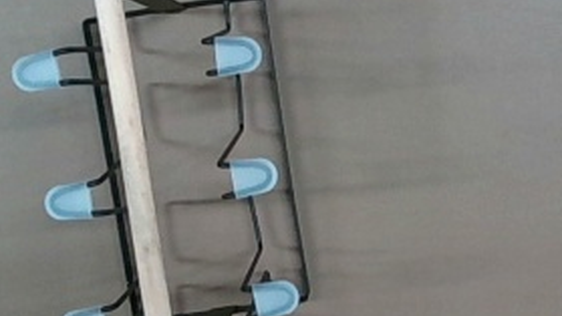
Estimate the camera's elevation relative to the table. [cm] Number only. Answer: 57.1
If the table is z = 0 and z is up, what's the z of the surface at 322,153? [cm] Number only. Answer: 0.0
